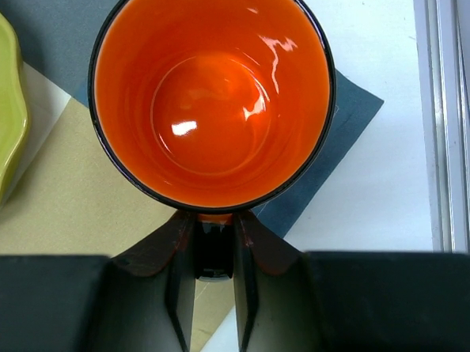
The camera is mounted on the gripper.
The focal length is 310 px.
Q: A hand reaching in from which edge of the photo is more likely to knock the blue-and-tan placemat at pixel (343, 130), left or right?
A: right
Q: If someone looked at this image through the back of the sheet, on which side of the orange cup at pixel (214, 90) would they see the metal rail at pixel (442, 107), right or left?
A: left
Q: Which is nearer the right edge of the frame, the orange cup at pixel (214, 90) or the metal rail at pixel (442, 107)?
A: the metal rail
